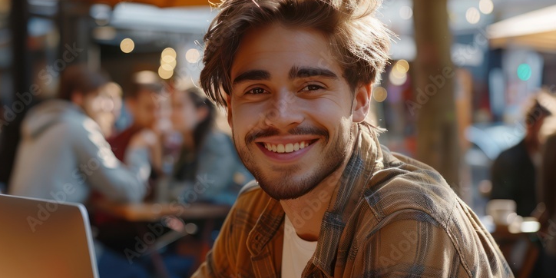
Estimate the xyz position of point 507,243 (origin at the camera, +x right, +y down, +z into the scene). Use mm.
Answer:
(1391, 633, 4779)

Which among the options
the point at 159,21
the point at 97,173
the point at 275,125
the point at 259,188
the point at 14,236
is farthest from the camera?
the point at 159,21

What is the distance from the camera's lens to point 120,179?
4995 millimetres

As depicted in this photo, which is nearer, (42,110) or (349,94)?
(349,94)

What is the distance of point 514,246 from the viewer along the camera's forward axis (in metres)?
4.88

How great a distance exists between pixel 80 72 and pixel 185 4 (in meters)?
1.35

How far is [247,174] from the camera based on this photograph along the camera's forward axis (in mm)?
5785

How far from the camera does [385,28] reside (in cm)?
184

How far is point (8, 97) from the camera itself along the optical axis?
780cm

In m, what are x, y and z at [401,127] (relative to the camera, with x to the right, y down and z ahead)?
(2.37, -0.21, 15.10)

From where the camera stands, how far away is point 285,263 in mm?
1857

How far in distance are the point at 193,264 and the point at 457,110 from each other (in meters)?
2.18

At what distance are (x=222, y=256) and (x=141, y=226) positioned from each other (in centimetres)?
342

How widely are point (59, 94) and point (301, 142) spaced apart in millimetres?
4030

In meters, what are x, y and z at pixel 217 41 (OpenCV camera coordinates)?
(-0.13, -0.22, 1.72)

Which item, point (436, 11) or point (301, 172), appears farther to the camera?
point (436, 11)

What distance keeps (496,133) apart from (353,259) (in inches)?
510

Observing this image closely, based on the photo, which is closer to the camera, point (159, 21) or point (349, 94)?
point (349, 94)

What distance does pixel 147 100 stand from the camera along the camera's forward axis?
6.38 meters

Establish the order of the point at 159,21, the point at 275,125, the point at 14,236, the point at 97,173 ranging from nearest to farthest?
the point at 14,236, the point at 275,125, the point at 97,173, the point at 159,21

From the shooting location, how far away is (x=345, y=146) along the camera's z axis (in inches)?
67.0

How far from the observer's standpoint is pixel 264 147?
1.68 metres

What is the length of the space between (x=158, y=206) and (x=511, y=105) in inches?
523
